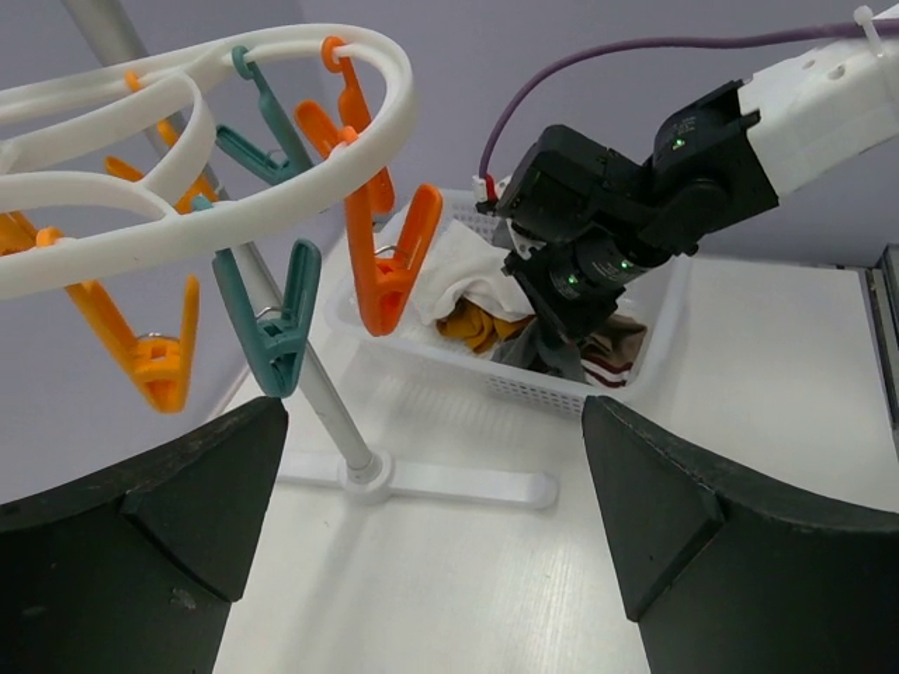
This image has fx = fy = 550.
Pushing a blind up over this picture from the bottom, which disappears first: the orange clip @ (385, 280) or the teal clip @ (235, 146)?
The orange clip.
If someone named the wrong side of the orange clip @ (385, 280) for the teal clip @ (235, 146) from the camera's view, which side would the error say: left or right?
Right.
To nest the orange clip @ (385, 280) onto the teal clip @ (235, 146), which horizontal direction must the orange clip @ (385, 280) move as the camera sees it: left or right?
Left.
